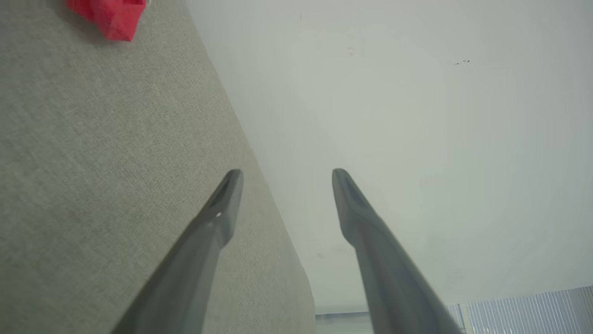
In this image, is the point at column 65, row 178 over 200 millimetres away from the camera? no
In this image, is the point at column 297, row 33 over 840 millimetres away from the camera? no
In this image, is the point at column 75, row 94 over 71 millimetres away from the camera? yes
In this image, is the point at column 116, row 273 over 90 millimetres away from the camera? yes
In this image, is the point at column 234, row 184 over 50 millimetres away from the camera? yes
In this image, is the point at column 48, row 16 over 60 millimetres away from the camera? yes
